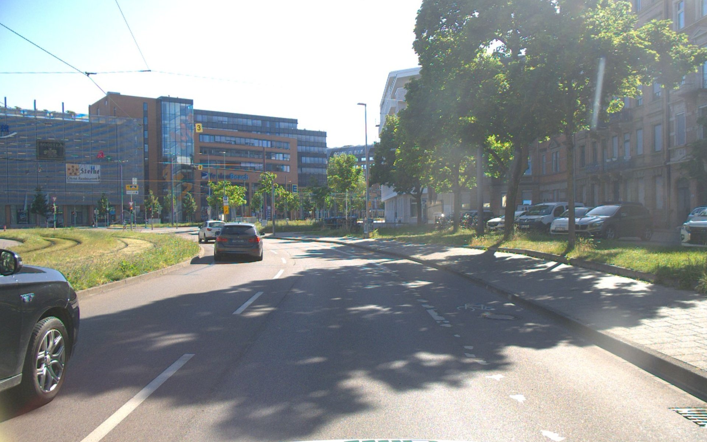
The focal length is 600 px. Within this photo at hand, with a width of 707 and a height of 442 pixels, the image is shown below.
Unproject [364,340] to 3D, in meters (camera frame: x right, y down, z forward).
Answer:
(0.13, 1.43, 7.52)

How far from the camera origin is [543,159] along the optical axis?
219 ft

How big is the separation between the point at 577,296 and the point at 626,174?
41.5m

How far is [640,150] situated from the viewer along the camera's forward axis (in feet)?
149

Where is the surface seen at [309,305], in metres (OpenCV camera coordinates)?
(-0.78, 1.41, 10.52)

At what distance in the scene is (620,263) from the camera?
1353 cm

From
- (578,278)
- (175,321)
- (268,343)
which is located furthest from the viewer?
(578,278)

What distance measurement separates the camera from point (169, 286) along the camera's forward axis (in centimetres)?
1321

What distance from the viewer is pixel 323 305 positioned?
10474 millimetres

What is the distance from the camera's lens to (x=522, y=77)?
1582 centimetres

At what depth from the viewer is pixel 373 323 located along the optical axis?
8756 millimetres

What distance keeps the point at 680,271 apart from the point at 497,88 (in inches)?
328

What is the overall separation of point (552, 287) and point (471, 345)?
5.14 m

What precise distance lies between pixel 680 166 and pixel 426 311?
36.9 meters

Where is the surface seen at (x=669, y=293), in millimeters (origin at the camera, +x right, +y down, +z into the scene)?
(5240, 1149, 9850)

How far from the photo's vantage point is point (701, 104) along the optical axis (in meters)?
37.7

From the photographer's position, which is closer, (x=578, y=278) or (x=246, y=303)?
(x=246, y=303)

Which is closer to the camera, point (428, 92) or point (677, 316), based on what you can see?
point (677, 316)

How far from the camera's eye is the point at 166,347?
696 centimetres

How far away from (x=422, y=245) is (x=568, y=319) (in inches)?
787

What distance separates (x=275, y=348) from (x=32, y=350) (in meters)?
2.83

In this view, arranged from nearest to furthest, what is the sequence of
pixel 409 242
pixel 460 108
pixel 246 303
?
1. pixel 246 303
2. pixel 460 108
3. pixel 409 242
